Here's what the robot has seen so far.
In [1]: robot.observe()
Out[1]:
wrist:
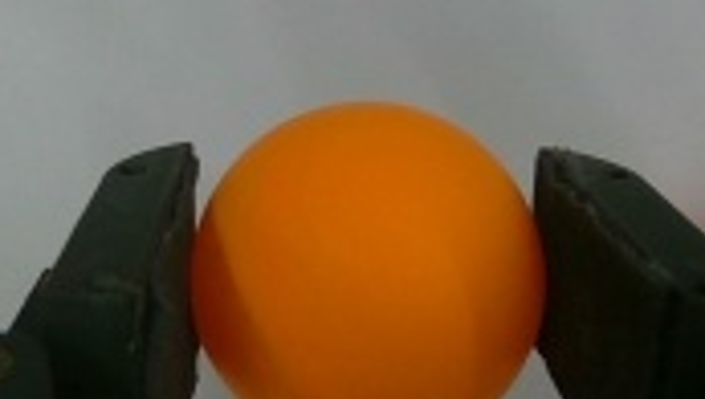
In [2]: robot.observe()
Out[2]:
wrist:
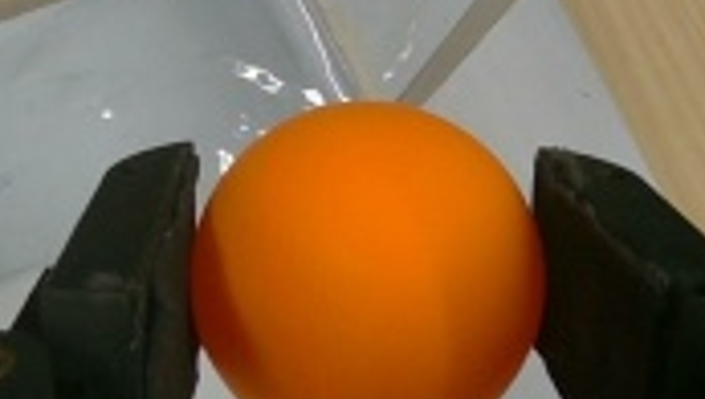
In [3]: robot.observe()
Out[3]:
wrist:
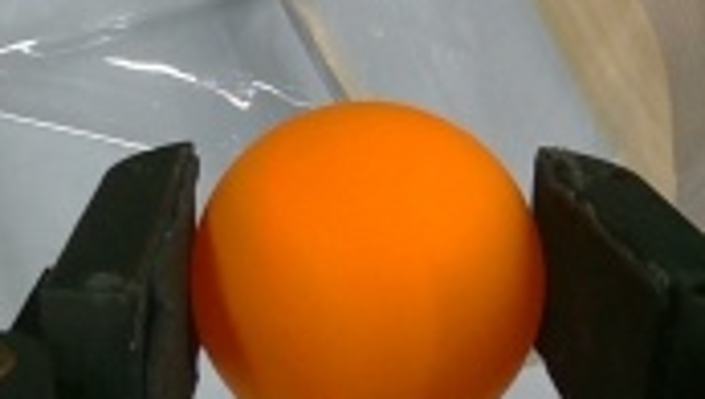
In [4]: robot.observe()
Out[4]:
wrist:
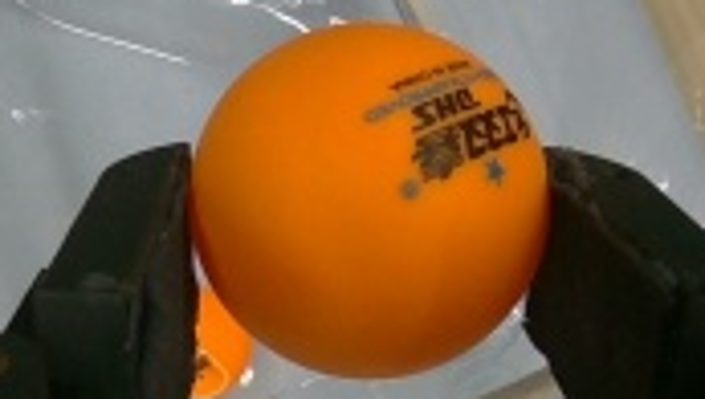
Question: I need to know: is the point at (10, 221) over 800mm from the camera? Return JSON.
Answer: {"result": false}

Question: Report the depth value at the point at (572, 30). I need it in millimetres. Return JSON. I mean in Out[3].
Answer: {"result_mm": 458}

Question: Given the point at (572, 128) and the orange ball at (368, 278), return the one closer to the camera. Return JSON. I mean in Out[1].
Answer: {"result": "orange ball at (368, 278)"}

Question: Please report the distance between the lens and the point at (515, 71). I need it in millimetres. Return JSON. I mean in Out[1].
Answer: {"result_mm": 181}

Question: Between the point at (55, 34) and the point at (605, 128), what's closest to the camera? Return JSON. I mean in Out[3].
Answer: {"result": "point at (55, 34)"}

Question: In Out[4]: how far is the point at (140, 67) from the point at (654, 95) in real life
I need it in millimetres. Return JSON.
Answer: {"result_mm": 237}

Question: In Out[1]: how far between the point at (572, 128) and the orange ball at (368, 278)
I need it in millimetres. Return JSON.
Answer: {"result_mm": 112}

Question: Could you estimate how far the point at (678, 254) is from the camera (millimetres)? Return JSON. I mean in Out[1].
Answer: {"result_mm": 77}

